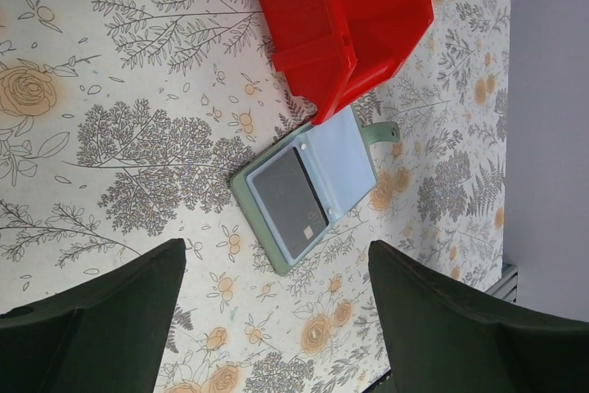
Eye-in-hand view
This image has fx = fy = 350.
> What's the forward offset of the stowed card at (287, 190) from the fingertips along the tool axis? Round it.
0.12 meters
